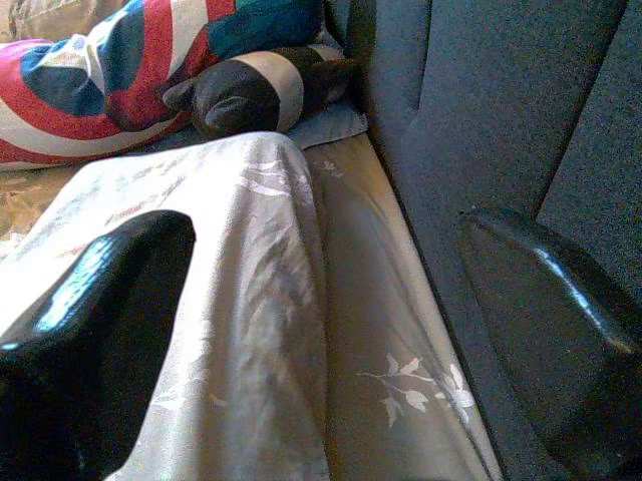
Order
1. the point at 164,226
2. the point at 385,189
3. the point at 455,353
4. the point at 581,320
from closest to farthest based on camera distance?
the point at 581,320, the point at 164,226, the point at 455,353, the point at 385,189

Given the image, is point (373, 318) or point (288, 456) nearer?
point (288, 456)

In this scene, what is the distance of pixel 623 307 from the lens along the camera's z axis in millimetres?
61

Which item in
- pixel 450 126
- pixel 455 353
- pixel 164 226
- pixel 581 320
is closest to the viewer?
pixel 581 320

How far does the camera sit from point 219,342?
0.30 m

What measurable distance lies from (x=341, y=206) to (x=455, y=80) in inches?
11.68

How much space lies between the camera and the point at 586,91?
8.00 inches

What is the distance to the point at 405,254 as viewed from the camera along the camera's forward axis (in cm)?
54.4

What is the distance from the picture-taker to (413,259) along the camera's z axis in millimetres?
537

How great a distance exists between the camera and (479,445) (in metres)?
0.36

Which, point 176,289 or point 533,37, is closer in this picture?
point 176,289

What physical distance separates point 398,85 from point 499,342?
0.49m

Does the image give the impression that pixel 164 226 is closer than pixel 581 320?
No

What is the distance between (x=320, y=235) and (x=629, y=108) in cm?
33.8

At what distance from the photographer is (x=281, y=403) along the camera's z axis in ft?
0.94

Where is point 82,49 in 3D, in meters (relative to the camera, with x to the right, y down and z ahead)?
(-0.384, -0.302, 0.650)

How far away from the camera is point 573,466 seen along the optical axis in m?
0.07

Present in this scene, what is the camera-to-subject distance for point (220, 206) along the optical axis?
17.15 inches

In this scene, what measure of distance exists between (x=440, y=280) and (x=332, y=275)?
13.6 cm

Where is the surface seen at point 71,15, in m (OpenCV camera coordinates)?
(-0.667, -0.593, 1.080)

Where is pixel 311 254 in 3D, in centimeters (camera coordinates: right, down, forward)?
(-1.0, 1.8, 42.4)

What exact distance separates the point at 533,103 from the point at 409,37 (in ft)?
0.86

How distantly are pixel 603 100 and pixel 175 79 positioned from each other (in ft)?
2.07
